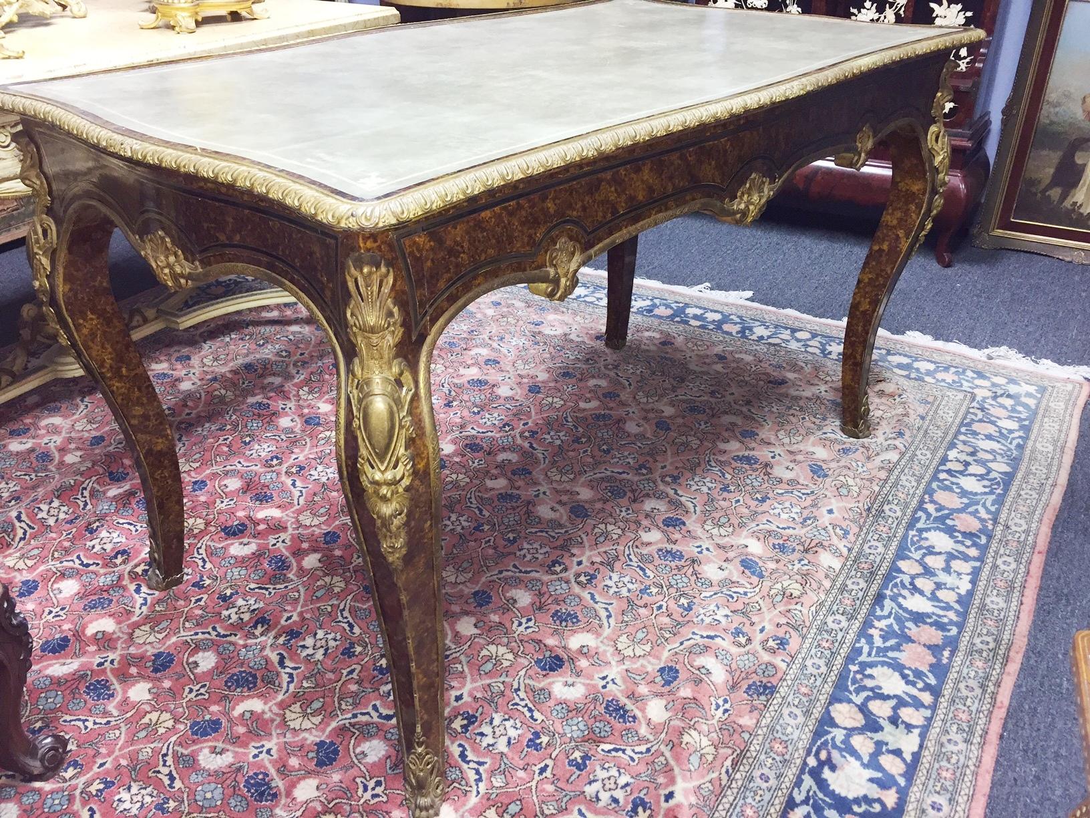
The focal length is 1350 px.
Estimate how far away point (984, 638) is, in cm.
207.2
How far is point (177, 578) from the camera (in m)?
2.190
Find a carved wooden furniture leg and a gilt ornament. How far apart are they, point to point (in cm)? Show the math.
Carved wooden furniture leg: pixel (122, 385), depth ≈ 201.6 cm
Gilt ornament: pixel (381, 401), depth ≈ 150.9 cm
Offset in the image plane ≈ 44.9 cm
Depth offset = 201.6 - 150.9 = 50.7 cm
Total distance = √(offset in the image plane² + depth offset²) = √(44.9² + 50.7²) = 67.7 cm
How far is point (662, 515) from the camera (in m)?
2.375
